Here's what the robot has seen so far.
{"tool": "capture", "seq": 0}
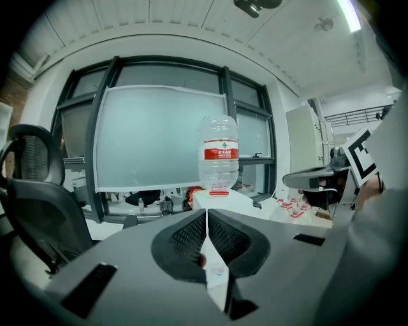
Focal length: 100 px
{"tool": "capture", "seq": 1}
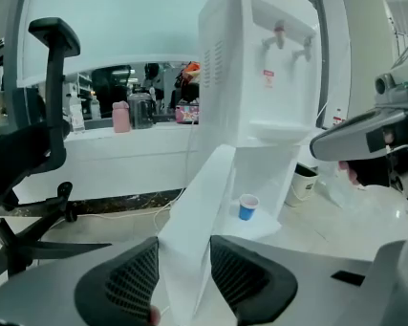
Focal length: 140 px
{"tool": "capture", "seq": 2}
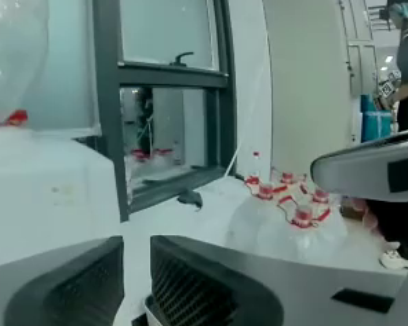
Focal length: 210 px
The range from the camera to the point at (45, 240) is 13.3 centimetres.
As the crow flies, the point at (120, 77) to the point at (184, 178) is 76.1 centimetres.
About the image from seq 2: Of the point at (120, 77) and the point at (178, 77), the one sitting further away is the point at (178, 77).
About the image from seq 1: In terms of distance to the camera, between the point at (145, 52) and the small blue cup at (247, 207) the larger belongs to the point at (145, 52).
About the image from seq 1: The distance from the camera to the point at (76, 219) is 48.9 centimetres.
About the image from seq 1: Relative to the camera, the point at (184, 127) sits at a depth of 62.6 centimetres.
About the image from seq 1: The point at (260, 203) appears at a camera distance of 59.5 centimetres.
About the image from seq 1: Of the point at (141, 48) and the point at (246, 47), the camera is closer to the point at (246, 47).
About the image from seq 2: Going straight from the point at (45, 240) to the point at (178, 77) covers 103.0 centimetres.
